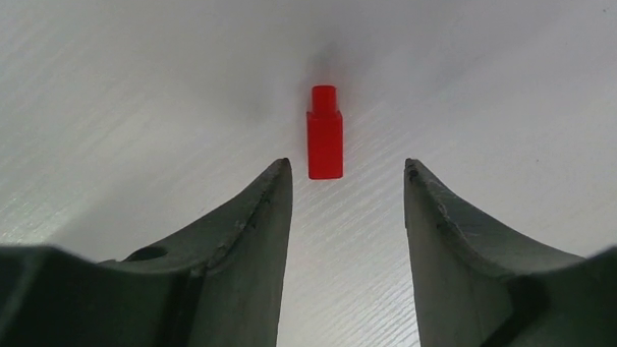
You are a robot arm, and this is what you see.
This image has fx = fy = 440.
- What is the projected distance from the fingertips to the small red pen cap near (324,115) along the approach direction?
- 1.9 centimeters.
